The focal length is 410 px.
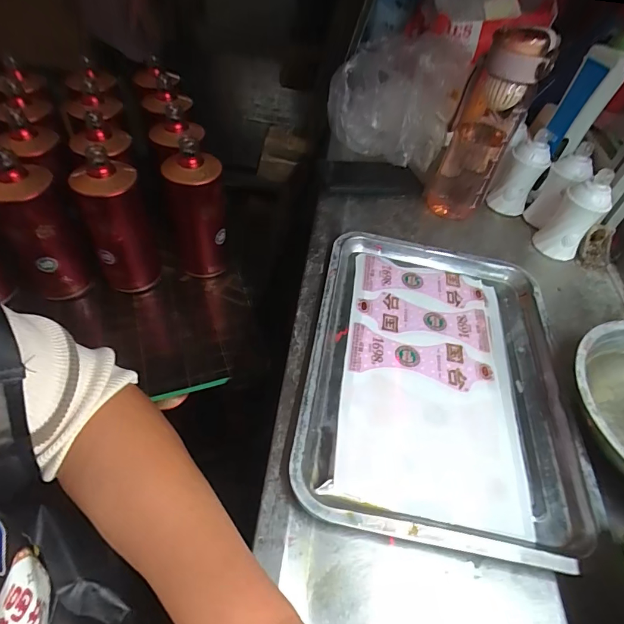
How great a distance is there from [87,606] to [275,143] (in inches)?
30.16

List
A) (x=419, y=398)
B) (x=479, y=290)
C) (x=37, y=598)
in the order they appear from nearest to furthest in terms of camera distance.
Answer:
(x=37, y=598), (x=419, y=398), (x=479, y=290)

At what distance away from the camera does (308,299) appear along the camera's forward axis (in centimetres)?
45.8

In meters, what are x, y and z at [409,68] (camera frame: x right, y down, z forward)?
(0.155, -0.387, 0.654)

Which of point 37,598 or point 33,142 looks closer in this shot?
point 37,598

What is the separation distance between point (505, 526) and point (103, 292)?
22.76 inches

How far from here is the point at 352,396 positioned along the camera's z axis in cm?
39.3

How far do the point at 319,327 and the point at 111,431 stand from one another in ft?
0.695

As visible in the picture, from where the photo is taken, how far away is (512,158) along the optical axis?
601 millimetres

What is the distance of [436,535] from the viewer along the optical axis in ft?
0.999

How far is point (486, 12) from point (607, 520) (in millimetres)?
823

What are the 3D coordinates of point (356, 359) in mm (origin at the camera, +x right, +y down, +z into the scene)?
(46, 48, 419)

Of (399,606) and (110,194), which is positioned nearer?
(399,606)

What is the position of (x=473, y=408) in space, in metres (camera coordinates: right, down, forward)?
(0.158, 0.094, 0.403)

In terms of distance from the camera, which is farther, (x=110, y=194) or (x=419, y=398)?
(x=110, y=194)

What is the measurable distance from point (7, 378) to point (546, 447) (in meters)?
0.424

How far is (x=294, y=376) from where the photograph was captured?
1.293 feet

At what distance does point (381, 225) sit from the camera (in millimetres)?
581

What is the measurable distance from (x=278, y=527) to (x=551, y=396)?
0.957 ft

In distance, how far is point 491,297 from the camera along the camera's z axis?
502mm

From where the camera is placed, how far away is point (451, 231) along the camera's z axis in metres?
0.608

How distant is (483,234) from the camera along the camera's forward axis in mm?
598

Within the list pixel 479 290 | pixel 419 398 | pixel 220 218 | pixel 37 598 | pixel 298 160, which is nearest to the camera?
pixel 37 598
